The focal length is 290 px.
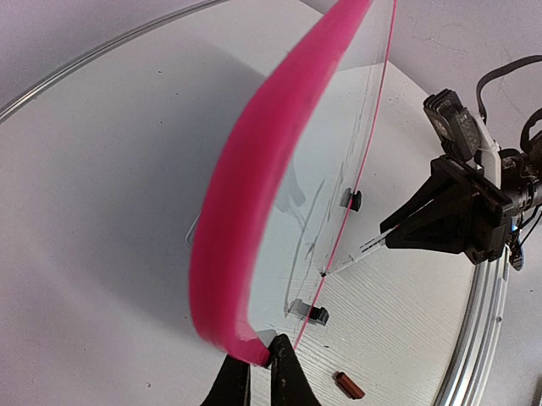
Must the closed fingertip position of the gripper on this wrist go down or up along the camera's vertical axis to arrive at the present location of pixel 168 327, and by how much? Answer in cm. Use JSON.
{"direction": "down", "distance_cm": 7.3}

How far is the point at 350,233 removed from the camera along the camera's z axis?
35.4 cm

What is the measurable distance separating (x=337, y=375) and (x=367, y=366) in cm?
4.2

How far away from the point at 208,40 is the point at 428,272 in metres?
0.517

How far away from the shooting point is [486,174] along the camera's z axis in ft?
0.658

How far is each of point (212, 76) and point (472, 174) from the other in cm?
36.6

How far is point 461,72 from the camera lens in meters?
0.535

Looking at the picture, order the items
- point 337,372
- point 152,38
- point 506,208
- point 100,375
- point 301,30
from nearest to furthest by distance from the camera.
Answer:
point 506,208
point 100,375
point 337,372
point 152,38
point 301,30

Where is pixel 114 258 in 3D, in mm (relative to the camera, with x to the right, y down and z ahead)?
(-150, 61, 261)

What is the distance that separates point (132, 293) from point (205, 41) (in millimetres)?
409

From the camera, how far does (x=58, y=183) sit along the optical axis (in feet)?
0.894

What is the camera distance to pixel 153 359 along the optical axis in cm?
23.1

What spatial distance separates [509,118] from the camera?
0.530 metres

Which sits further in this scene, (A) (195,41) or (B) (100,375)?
(A) (195,41)

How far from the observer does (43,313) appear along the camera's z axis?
0.699 ft

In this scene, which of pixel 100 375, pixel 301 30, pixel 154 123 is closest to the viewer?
pixel 100 375

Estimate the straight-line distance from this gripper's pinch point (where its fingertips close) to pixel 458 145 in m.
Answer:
0.196

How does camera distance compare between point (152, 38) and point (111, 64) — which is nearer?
point (111, 64)

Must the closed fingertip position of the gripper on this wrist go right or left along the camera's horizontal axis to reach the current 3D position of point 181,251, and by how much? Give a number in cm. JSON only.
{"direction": "left", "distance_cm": 8.5}

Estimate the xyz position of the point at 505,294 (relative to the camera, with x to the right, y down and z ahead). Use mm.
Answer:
(452, 182, 388)

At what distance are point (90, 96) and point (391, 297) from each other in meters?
0.486

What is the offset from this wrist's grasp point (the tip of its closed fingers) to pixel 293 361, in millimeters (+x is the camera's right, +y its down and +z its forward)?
(8, -5, -20)

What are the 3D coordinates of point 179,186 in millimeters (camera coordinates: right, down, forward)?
(-94, -13, 315)

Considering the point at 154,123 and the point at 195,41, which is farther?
the point at 195,41

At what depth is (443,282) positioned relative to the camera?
0.369 meters

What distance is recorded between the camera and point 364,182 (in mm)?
399

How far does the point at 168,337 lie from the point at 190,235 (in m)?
0.108
